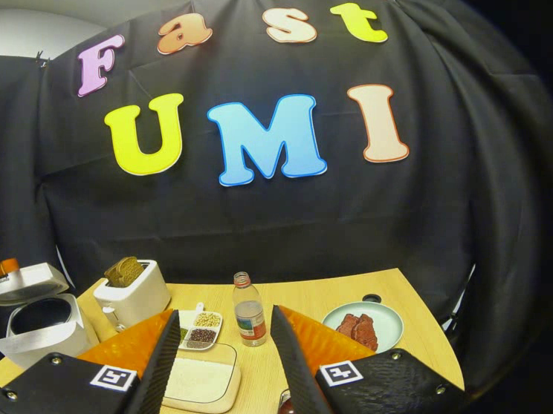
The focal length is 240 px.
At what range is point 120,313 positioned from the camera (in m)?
0.422

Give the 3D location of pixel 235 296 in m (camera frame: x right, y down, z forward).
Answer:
(-0.073, 0.197, 0.430)

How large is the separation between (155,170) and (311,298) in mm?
677

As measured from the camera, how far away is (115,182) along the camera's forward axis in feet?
2.384

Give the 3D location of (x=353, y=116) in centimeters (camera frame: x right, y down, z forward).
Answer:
(26.6, -33.0, 70.8)

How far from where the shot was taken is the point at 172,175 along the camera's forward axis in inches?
29.14

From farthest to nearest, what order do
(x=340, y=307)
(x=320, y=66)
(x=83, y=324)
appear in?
1. (x=320, y=66)
2. (x=340, y=307)
3. (x=83, y=324)

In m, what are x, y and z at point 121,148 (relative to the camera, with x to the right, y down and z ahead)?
(-0.534, -0.243, 0.695)

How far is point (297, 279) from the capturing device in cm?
83.5

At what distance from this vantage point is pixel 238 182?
0.757m

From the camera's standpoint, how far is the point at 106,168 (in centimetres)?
71.0

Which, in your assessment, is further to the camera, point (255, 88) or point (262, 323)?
point (255, 88)

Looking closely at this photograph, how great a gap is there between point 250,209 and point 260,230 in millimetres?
87

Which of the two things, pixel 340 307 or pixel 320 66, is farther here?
pixel 320 66

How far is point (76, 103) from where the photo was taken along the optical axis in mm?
632

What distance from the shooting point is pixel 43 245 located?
647 mm

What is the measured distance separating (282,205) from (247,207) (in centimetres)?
11.3

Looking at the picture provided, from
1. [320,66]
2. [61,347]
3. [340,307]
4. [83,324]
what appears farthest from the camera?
[320,66]

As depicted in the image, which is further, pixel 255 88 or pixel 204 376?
pixel 255 88

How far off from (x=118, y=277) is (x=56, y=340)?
0.271m

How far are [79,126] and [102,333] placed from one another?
0.869 m

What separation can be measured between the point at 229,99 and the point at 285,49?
0.297 metres

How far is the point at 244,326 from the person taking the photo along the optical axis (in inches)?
16.98
